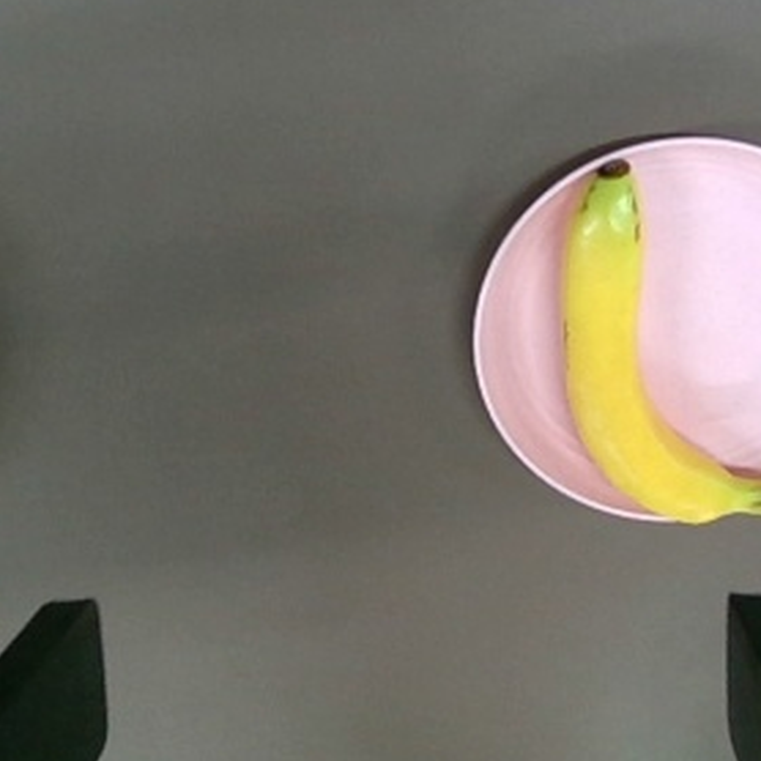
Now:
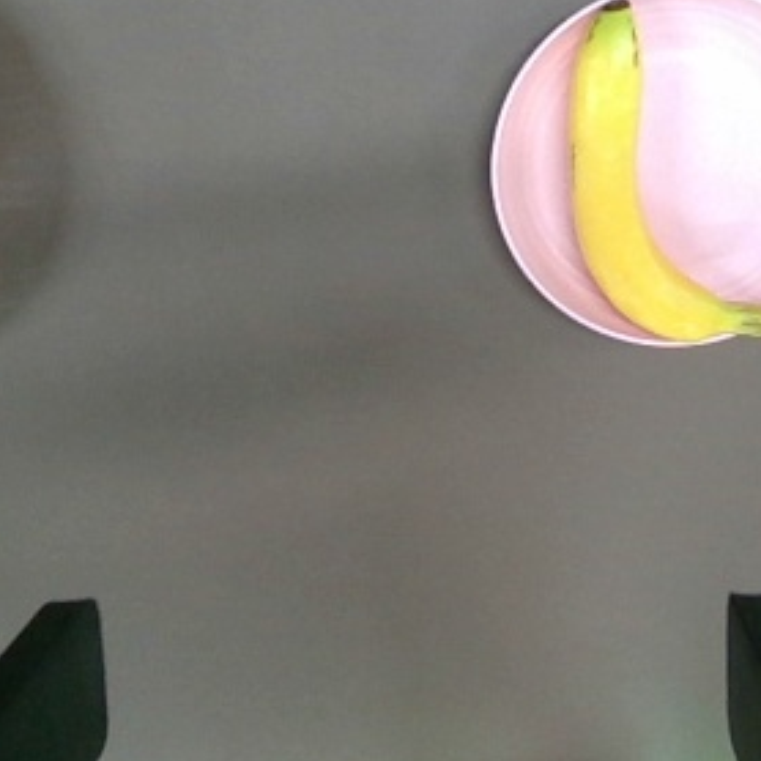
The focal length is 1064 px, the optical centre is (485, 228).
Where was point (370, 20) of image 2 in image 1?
[331, 173]
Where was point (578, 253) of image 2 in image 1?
[574, 427]
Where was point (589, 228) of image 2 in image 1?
[585, 407]
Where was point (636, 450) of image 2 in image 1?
[637, 611]
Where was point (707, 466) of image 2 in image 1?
[713, 625]
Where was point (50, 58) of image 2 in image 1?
out of view
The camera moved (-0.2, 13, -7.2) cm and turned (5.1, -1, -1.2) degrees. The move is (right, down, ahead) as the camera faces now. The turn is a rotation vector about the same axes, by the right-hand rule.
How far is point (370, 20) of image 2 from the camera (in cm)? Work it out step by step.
In image 1: (331, 173)
Lens distortion: small
With the camera's turn undone = (331, 173) rotated by (-5.1, 1, 1.2) degrees = (350, 265)
Disparity in y = 265 − 20 = 245 px
Pixels from centre = 265 − 228 = 37 px
Depth = (focal length × move down − pixels from centre × move ahead) ÷ disparity = (1064 × 13 − 37 × (-7.2)) ÷ 245 = (13832 − (-266.4)) ÷ 245 = 14098.4 ÷ 245 = 57.5 cm
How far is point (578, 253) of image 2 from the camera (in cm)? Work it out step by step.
In image 1: (574, 427)
Lens distortion: small
With the camera's turn undone = (574, 427) rotated by (-5.1, 1, 1.2) degrees = (590, 529)
Disparity in y = 529 − 253 = 276 px
Pixels from centre = 529 − 228 = 301 px
Depth = (focal length × move down − pixels from centre × move ahead) ÷ disparity = (1064 × 13 − 301 × (-7.2)) ÷ 276 = (13832 − (-2167.2)) ÷ 276 = 15999.2 ÷ 276 = 58.0 cm
